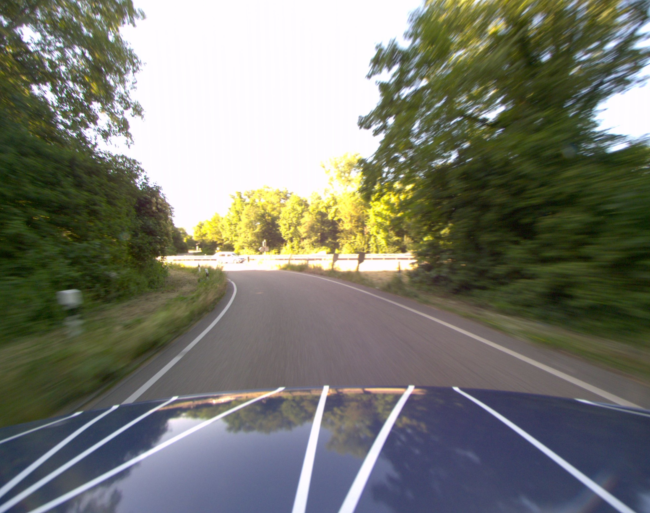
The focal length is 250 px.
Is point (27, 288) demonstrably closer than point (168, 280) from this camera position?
Yes

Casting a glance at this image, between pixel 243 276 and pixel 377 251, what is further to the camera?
pixel 377 251

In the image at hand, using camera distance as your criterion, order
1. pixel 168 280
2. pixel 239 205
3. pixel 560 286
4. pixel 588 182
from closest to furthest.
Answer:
pixel 560 286
pixel 588 182
pixel 168 280
pixel 239 205

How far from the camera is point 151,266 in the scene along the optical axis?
15853mm

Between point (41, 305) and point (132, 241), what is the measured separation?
23.8 feet

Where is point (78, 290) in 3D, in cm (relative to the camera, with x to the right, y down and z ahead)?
(-806, 113, 830)

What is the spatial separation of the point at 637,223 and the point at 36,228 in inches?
555

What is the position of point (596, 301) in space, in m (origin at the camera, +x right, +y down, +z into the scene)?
(4.58, 0.76, 4.21)

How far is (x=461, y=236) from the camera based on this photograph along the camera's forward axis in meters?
6.89

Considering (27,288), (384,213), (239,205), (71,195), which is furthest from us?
(239,205)

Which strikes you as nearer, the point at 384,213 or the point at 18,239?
the point at 18,239

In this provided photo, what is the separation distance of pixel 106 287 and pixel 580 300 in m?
13.3

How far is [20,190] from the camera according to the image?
7.48m

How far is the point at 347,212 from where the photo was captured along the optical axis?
61.4 metres

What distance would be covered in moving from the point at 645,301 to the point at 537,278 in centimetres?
144

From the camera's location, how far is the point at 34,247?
23.7 ft

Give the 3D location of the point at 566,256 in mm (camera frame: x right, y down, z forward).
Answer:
(4812, 6, 4975)

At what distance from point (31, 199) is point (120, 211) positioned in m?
4.30

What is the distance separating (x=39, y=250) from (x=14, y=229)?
34.1 inches

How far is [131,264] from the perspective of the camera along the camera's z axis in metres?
13.1

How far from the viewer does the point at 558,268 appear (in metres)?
5.59

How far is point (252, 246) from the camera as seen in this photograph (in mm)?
76849

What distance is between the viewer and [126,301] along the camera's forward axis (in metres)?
9.81
